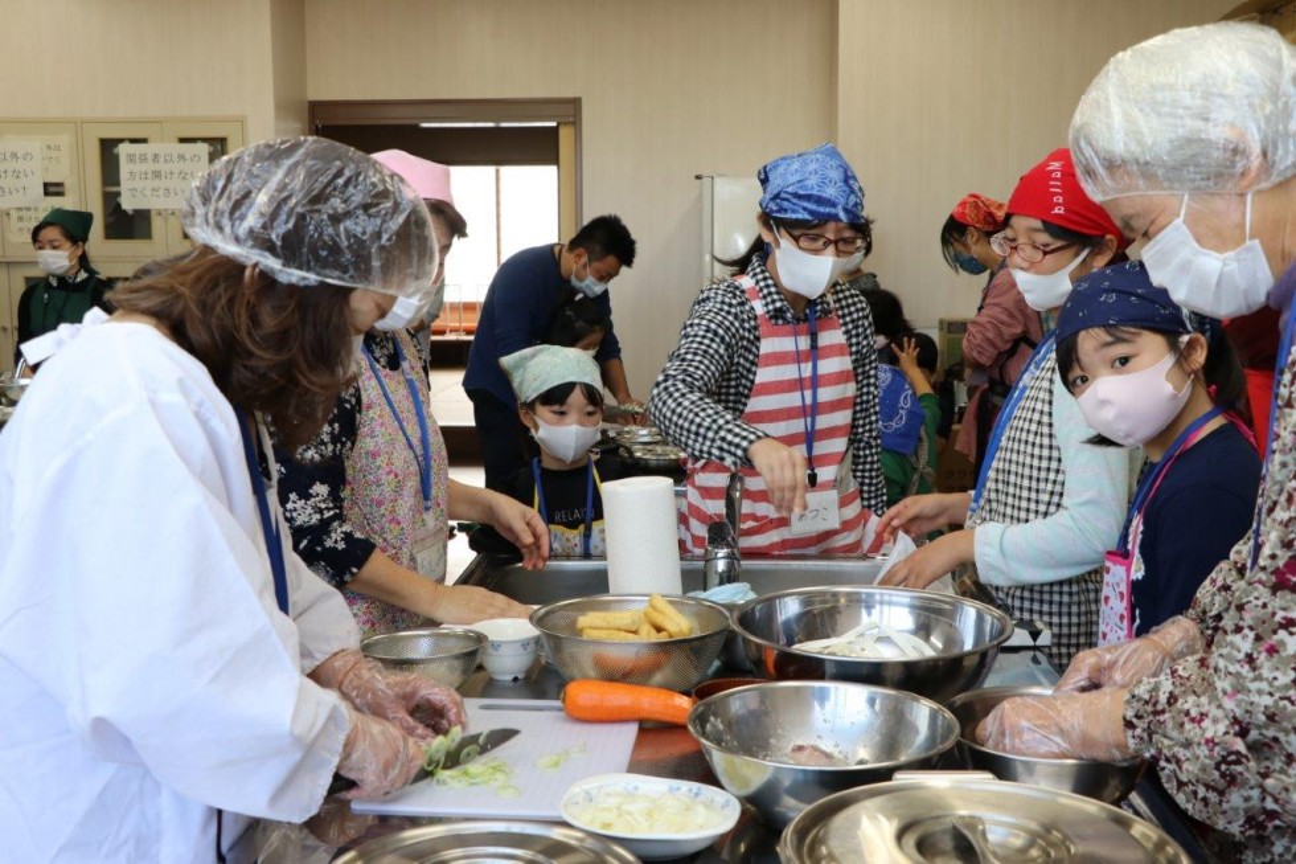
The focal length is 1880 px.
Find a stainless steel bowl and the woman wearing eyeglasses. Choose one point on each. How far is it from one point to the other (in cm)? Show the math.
Stainless steel bowl: pixel (888, 607), depth ≈ 248.8 cm
Woman wearing eyeglasses: pixel (1034, 443), depth ≈ 274.8 cm
Difference across the image ≈ 32.8 cm
Depth difference = 274.8 - 248.8 = 26.0 cm
Straight-line distance = √(difference across the image² + depth difference²) = √(32.8² + 26.0²) = 41.9 cm
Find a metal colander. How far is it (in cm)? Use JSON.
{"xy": [634, 655], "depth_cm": 228.8}
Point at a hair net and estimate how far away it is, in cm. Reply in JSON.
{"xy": [314, 217], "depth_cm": 195.3}
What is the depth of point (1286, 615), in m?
1.803
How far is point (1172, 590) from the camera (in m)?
2.342
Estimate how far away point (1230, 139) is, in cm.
203.6
